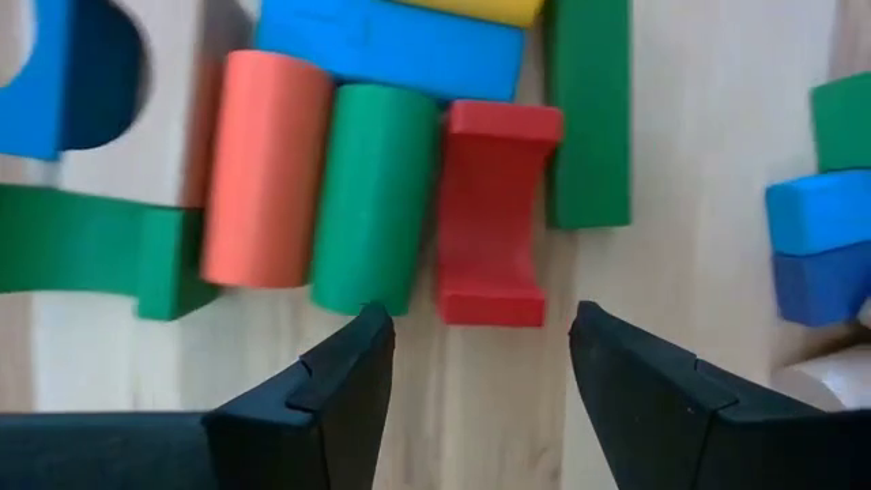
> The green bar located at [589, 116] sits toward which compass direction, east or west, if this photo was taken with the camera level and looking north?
east
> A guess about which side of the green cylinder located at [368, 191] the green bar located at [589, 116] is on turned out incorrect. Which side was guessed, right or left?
left
